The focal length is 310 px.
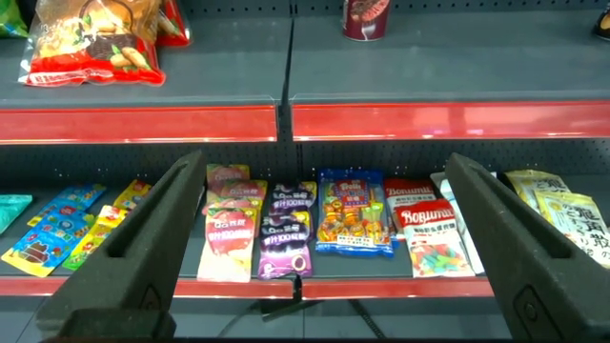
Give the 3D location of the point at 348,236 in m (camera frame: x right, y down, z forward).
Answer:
(0.091, 0.123, 0.662)

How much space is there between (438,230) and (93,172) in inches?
35.60

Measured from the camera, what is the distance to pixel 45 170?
0.853 metres

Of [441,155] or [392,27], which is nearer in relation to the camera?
[392,27]

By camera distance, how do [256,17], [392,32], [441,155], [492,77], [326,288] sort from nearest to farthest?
[492,77]
[392,32]
[256,17]
[326,288]
[441,155]

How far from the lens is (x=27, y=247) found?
70.8cm

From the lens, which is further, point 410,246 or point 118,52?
point 410,246

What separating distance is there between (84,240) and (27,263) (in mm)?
125

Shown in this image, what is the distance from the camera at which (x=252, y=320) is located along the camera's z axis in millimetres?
965

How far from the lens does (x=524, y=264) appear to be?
8.6 cm

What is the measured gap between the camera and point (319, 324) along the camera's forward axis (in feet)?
3.132

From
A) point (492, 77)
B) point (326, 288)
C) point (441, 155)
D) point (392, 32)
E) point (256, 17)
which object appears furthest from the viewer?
point (441, 155)

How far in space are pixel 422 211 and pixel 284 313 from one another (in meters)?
0.542

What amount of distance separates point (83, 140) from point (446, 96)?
42.5 cm

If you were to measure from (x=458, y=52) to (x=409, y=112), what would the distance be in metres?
0.170

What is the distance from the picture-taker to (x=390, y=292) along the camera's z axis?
0.637m

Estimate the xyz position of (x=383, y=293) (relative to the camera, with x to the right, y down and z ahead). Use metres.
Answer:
(0.160, 0.236, 0.638)

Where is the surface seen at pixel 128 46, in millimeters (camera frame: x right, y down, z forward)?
(-216, -162, 375)

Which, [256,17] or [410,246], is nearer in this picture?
[256,17]

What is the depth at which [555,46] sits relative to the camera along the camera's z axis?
44.5cm

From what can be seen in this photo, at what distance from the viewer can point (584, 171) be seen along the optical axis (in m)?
0.828

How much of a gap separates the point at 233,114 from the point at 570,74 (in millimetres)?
409

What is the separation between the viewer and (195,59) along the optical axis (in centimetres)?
43.8
